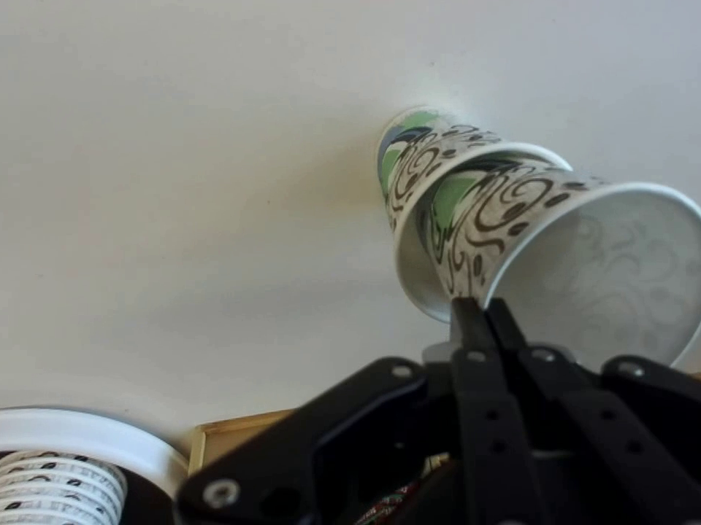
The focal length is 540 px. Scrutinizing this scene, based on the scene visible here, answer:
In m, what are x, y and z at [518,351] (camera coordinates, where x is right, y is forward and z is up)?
(0.041, 0.129, -0.022)

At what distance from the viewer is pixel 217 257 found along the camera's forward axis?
1.131ft

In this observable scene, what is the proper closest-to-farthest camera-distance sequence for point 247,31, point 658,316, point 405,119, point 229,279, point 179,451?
point 658,316 < point 247,31 < point 405,119 < point 229,279 < point 179,451

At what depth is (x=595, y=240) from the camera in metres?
0.20

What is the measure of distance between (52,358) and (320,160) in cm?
22.2

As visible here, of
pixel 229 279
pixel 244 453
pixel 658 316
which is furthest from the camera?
pixel 229 279

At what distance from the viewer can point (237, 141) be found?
0.31 m

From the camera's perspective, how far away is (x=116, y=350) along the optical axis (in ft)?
1.21

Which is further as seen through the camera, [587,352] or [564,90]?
[564,90]

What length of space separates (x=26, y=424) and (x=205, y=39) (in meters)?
0.27

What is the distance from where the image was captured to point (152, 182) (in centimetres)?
31.6

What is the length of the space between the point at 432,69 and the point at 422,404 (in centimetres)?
23.5

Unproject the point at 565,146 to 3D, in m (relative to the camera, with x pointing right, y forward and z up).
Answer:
(0.139, 0.339, 0.075)

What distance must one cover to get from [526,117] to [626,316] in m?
0.17

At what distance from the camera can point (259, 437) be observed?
10.0cm

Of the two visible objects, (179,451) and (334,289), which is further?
(179,451)

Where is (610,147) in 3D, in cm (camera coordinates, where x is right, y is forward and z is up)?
(17.1, 34.2, 7.6)

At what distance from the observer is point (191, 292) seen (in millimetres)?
355

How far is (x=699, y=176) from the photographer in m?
0.36

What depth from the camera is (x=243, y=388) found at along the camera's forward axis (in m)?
0.40

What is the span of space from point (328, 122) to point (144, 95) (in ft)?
0.32

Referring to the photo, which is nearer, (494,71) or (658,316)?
(658,316)

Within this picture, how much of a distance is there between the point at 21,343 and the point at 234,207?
16.7 cm
